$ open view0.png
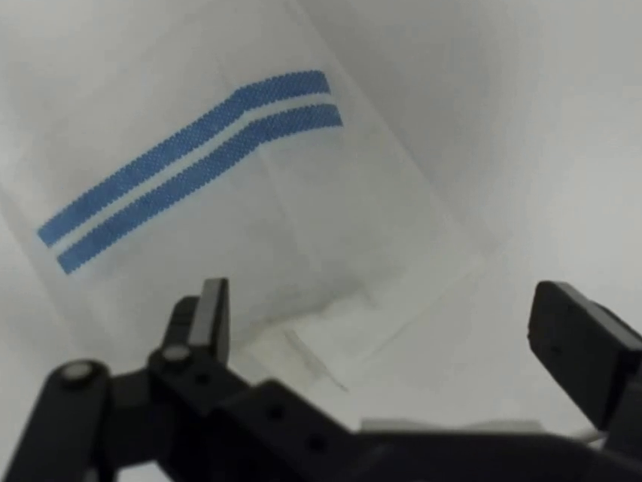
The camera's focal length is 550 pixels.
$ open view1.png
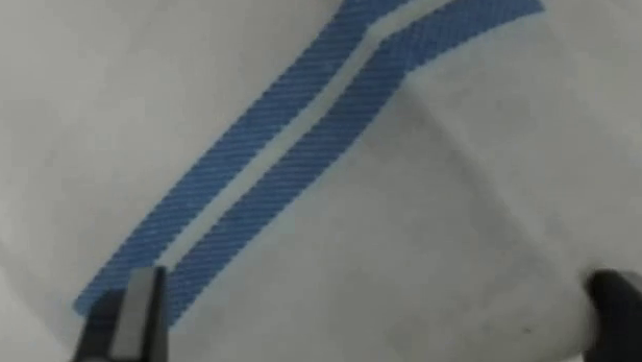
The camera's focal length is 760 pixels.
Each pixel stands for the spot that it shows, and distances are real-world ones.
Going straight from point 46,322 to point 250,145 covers 0.090m.
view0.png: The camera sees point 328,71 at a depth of 0.261m.
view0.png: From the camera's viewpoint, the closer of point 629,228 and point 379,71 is point 379,71.
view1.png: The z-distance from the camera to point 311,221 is 0.198m.
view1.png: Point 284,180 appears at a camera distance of 0.202m.
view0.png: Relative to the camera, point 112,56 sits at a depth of 0.237m.
